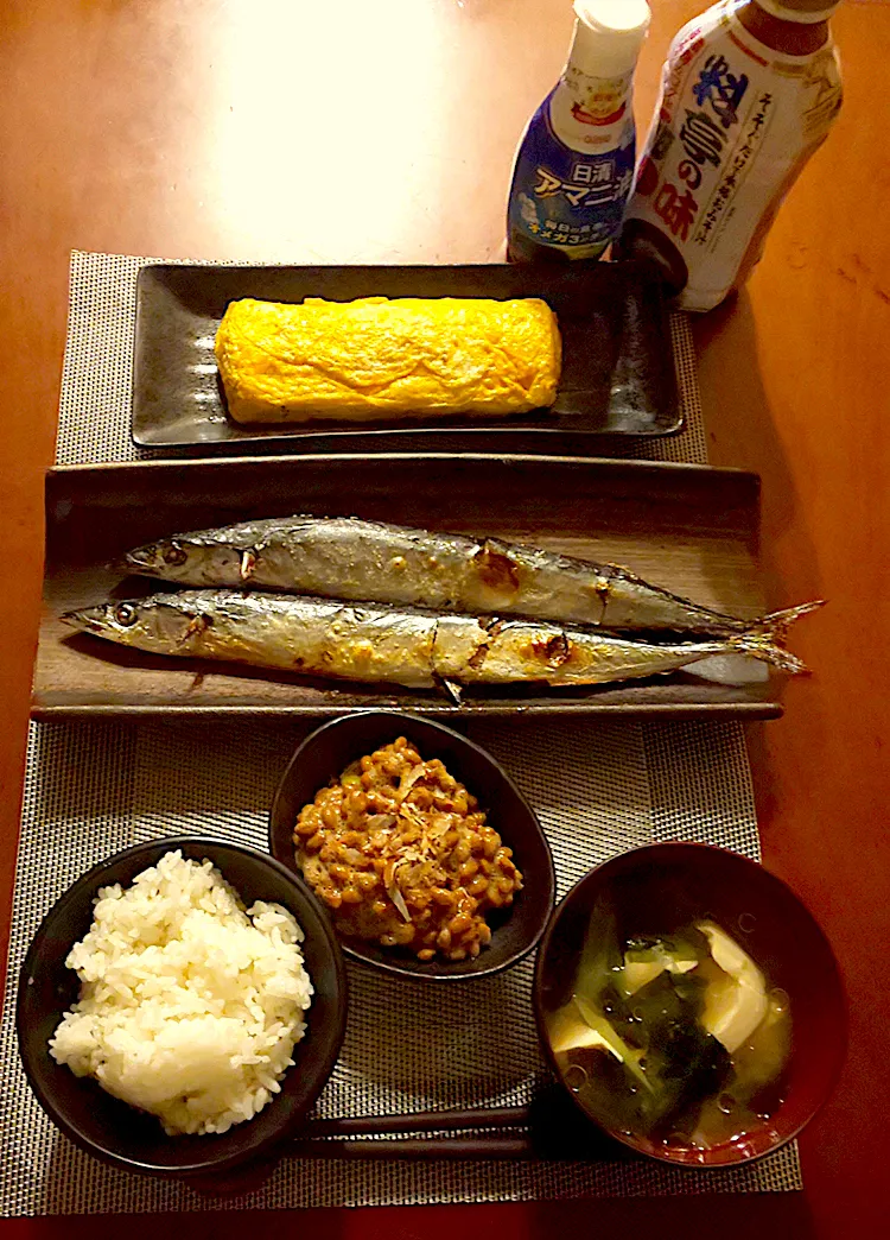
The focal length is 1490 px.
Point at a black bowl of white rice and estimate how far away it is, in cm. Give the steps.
Pixel: (183, 1007)
Endpoints: (99, 1156), (267, 855)
Span in pixels = sqrt((267 - 99)^2 + (1156 - 855)^2) = 345 px
Real span ≈ 11.9 cm
Distance = focal length * real span / span in pixels = 1490 * 11.9 / 345 = 51.4 cm
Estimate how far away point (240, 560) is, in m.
0.618
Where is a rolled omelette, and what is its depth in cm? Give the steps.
Pixel: (388, 358)
Endpoints: (217, 362), (559, 355)
Span in pixels = sqrt((559 - 217)^2 + (362 - 355)^2) = 342 px
Real span ≈ 15.0 cm
Distance = focal length * real span / span in pixels = 1490 * 15.0 / 342 = 65.4 cm
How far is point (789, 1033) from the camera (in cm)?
54.6
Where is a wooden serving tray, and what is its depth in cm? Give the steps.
Pixel: (411, 492)
Endpoints: (45, 586), (751, 555)
Span in pixels = sqrt((751 - 45)^2 + (586 - 555)^2) = 707 px
Real span ≈ 29.9 cm
Distance = focal length * real span / span in pixels = 1490 * 29.9 / 707 = 63.0 cm
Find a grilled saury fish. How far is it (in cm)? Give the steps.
Pixel: (398, 640)
Endpoints: (70, 621), (801, 665)
Span in pixels = sqrt((801 - 70)^2 + (665 - 621)^2) = 732 px
Real span ≈ 29.8 cm
Distance = focal length * real span / span in pixels = 1490 * 29.8 / 732 = 60.7 cm
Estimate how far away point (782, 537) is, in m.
0.681
